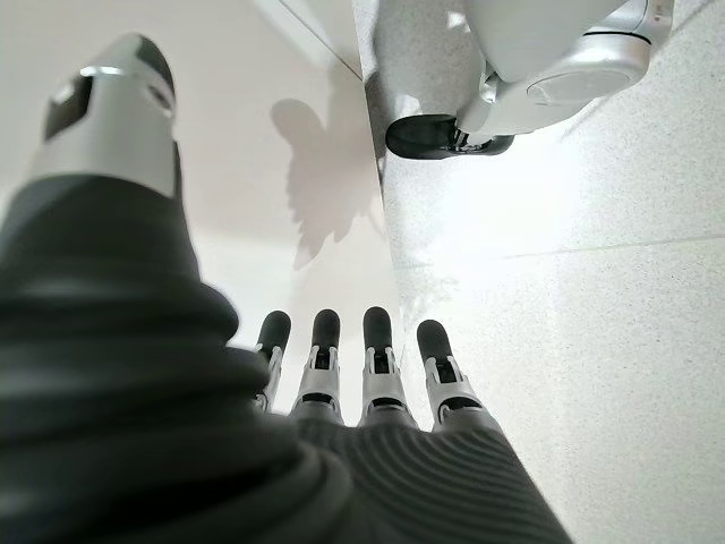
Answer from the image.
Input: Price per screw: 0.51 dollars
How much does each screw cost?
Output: 0.51 dollars
Input: From where this photo was taken, how far away is the surface at 646,96, in centimeters? Leave out the unit.
Output: 49.4
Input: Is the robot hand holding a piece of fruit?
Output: No, there is no fruit in the hand.
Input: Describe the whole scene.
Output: A robotic hand with black fingertips and a dark ribbed covering reaches out over a pale speckled surface and a plain light-coloured area beside it. A white machine part with a black end stands near the top, and a shadow falls on the plain area.
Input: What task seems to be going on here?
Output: No clear task; the hand is open and empty.
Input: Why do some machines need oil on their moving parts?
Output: Oil reduces friction, so the parts move smoothly and wear down more slowly.
